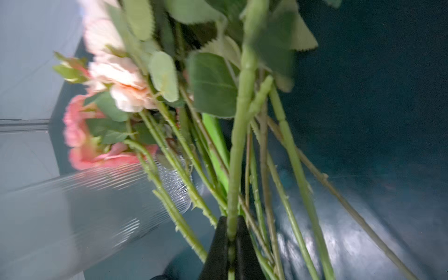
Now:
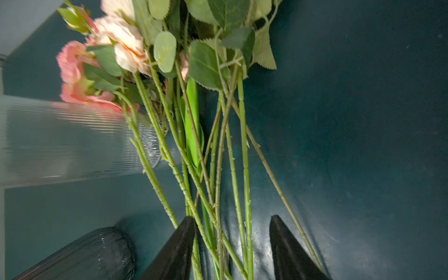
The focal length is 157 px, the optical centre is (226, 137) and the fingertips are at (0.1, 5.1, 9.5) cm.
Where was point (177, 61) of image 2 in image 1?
[181, 86]
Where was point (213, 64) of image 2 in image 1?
[226, 78]
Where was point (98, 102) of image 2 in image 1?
[109, 159]
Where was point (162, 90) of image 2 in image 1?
[176, 120]
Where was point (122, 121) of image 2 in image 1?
[140, 173]
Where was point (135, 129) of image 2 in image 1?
[156, 178]
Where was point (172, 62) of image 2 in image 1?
[176, 88]
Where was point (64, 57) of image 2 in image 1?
[69, 117]
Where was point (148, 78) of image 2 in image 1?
[157, 111]
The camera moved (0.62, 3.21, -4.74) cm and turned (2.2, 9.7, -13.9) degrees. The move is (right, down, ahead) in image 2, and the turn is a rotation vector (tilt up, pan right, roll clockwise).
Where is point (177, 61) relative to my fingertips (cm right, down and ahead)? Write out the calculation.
Same point in image 1: (181, 86)
Lens distortion: small, but non-square pixels can throw off triangulation
Depth ~ 17.8 cm
Right of the camera ~ -5.6 cm
Down from the camera ~ -8.0 cm
From the fingertips = (right, down, depth) - fingertips = (-5.6, -8.0, 17.8) - (0.1, 5.1, 9.5) = (-5.7, -13.1, 8.3) cm
Would the fingertips close on that exact spot? no
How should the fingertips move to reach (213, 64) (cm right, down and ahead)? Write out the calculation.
Same point in image 1: (226, 78)
Lens distortion: small, but non-square pixels can throw off triangulation
Depth ~ 14.2 cm
Right of the camera ~ -1.2 cm
Down from the camera ~ -6.2 cm
From the fingertips = (right, down, depth) - fingertips = (-1.2, -6.2, 14.2) - (0.1, 5.1, 9.5) = (-1.3, -11.3, 4.7) cm
Would the fingertips close on that exact spot? no
